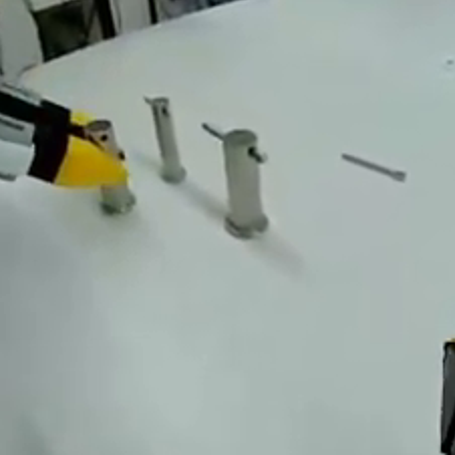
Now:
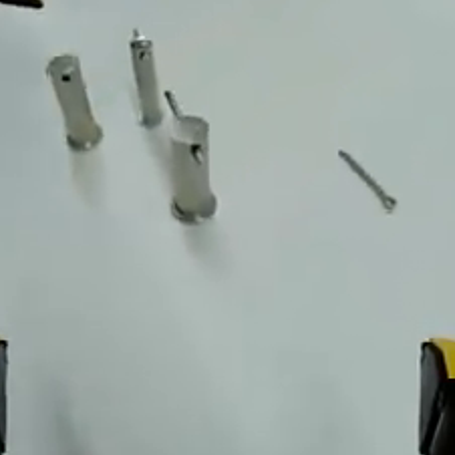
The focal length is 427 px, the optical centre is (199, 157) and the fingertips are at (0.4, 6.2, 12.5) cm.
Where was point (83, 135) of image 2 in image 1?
[117, 202]
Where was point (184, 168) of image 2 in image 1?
[237, 178]
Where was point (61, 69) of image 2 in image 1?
[96, 132]
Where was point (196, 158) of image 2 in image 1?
[253, 158]
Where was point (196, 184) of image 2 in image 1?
[251, 195]
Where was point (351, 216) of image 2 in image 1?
[376, 201]
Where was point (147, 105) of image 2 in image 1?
[170, 165]
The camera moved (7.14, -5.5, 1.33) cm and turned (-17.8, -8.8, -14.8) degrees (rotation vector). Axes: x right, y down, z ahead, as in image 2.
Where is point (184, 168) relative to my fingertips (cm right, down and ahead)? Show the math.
Same point in image 1: (237, 178)
Lens distortion: small
Without the rotation = (237, 178) rotated by (17.8, 8.8, 14.8) degrees = (317, 61)
Shift in x = 317 - 184 = 133 px
Pixels from centre = 317 - 199 = 118 px
Depth = (focal length * move right - pixels from centre * move ahead) / shift = (427 * 7.14 - 118 * 1.33) / 133 = (3048.78 - 156.94) / 133 = 2891.84 / 133 = 21.7 cm
Right of the camera = (x - centre x) * depth / focal length = (184 - 199) * 21.7 / 427 = -0.8 cm
Down from the camera = (y - centre y) * depth / focal length = (168 - 157) * 21.7 / 427 = 0.6 cm
Offset = (right, down, depth) - fingertips = (-0.8, 0.6, 21.7) - (0.4, 6.2, 12.5) = (-1.2, -5.6, 9.2) cm
Between the fingers? no
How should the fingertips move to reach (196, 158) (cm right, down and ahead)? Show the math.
Same point in image 1: (253, 158)
Lens distortion: small
Without the rotation = (253, 158) rotated by (17.8, 8.8, 14.8) degrees = (341, 44)
Shift in x = 341 - 196 = 145 px
Pixels from centre = 341 - 199 = 142 px
Depth = (focal length * move right - pixels from centre * move ahead) / shift = (427 * 7.14 - 142 * 1.33) / 145 = (3048.78 - 188.86) / 145 = 2859.92 / 145 = 19.7 cm
Right of the camera = (x - centre x) * depth / focal length = (196 - 199) * 19.7 / 427 = -0.1 cm
Down from the camera = (y - centre y) * depth / focal length = (158 - 157) * 19.7 / 427 = 0.0 cm
Offset = (right, down, depth) - fingertips = (-0.1, 0.0, 19.7) - (0.4, 6.2, 12.5) = (-0.5, -6.2, 7.2) cm
Between the fingers? no
